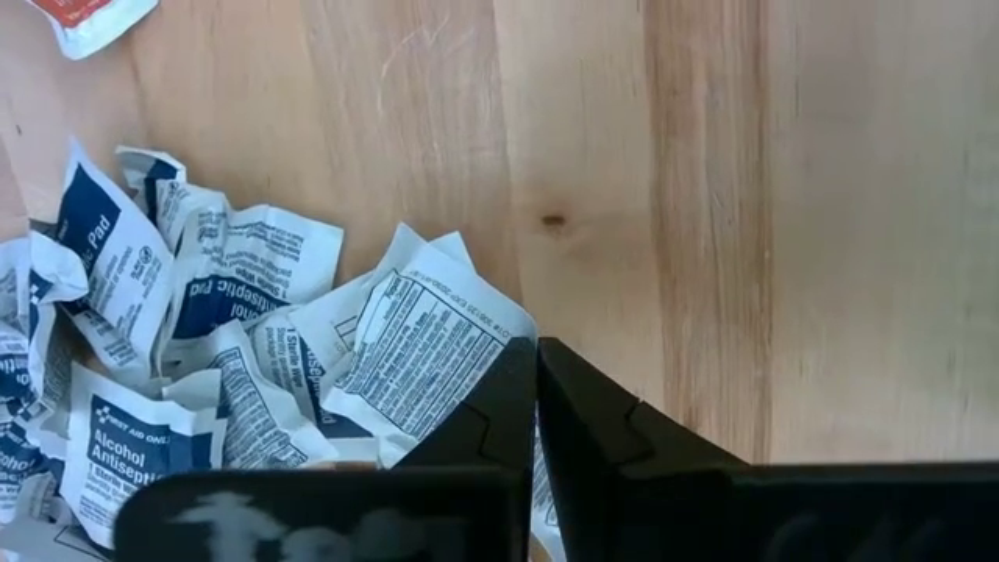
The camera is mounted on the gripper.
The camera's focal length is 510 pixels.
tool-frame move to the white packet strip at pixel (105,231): 10.2 cm left / 2.4 cm up / 1.7 cm forward
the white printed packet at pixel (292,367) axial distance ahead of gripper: 1.4 cm
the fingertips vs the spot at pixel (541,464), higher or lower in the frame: higher
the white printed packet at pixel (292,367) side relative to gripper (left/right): left
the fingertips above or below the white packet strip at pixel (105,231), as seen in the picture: below
